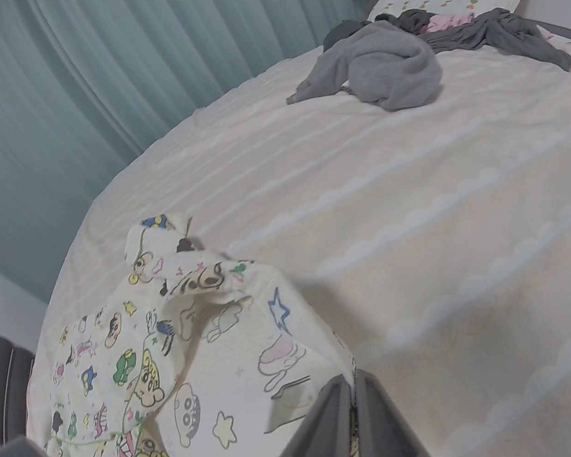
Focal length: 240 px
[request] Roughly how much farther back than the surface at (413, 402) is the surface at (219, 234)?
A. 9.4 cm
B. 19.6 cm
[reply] B
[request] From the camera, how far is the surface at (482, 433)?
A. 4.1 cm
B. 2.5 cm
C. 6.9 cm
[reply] C
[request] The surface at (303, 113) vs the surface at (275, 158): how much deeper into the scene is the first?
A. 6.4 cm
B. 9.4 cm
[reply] A
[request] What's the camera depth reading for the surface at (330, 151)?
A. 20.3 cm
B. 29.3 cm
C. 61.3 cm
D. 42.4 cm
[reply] B
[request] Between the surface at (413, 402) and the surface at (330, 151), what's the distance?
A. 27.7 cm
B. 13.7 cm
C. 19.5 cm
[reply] A
